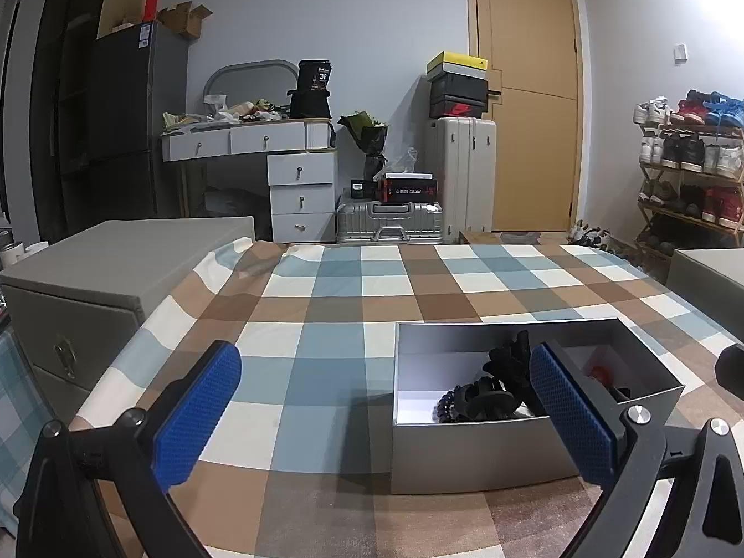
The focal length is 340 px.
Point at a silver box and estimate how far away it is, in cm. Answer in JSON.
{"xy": [360, 220], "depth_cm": 149.3}
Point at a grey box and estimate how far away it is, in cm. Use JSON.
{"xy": [511, 452], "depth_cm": 14.4}
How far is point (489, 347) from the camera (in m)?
0.23
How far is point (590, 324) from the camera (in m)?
0.23
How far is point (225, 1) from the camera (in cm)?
165.1
